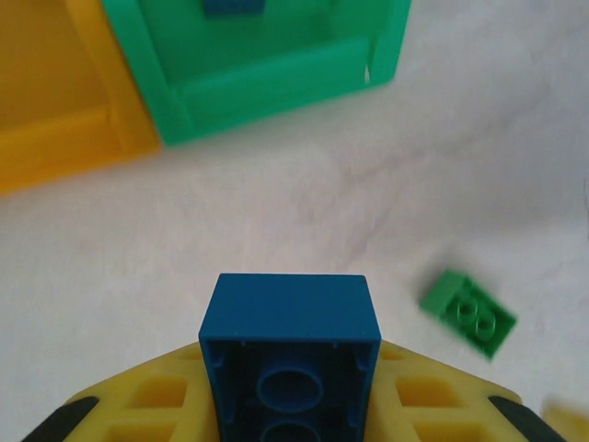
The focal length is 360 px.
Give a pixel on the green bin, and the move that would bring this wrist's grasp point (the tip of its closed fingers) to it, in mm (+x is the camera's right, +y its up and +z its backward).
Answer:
(268, 87), offset (-10, 96, -72)

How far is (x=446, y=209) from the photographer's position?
229mm

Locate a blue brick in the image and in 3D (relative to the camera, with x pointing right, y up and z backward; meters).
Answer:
(290, 318), at (0.000, -0.018, -0.069)

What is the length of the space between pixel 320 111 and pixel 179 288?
0.13m

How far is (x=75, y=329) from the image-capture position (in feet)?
0.64

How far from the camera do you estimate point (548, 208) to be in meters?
0.24

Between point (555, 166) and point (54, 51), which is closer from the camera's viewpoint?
point (54, 51)

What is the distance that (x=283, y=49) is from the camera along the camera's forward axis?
0.665 ft

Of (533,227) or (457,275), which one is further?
(533,227)

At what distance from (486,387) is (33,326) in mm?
214

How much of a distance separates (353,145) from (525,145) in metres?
0.12

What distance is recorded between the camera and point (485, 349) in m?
0.21

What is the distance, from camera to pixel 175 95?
0.488 ft

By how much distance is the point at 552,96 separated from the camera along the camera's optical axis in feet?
0.78

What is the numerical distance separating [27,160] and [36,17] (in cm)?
8.4

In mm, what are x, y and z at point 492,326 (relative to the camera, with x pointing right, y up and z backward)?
(122, -62, -214)

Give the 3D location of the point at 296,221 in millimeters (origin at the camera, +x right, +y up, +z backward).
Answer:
(4, 0, -212)

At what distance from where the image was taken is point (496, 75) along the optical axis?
0.23 metres

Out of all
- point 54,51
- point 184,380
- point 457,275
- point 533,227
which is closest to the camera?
point 184,380
